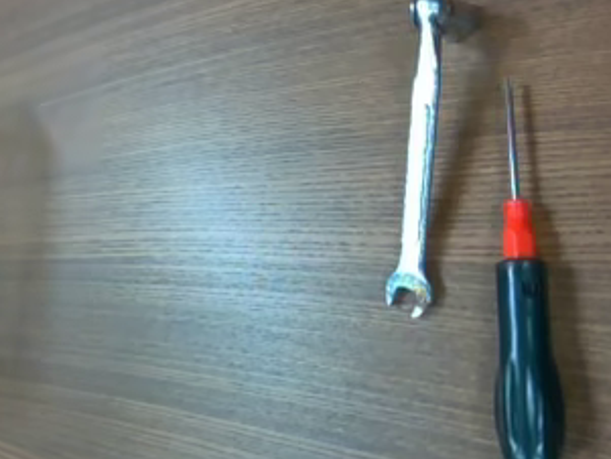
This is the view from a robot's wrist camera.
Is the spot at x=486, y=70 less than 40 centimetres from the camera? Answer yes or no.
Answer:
yes
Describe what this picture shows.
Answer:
A silver wrench and a screwdriver-like tool with a black and red handle lie side by side on a brown wood-grain surface.
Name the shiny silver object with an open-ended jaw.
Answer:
A wrench
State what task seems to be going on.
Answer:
No action is clearly under way; hand tools are just lying on a wood-grain surface, perhaps to be picked up.
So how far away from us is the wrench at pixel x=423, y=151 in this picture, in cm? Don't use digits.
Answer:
twenty-seven centimetres
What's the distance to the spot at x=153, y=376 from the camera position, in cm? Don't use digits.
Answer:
thirty-four centimetres
